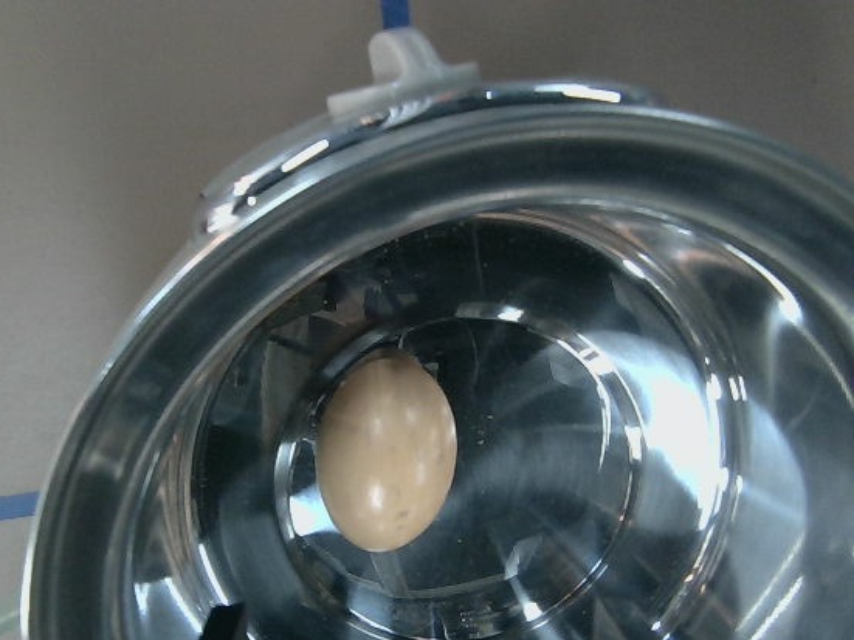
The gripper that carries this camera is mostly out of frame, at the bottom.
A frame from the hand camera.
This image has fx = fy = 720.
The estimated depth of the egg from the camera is fifteen centimetres.
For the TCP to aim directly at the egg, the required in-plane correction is one centimetre to the left and four centimetres up.
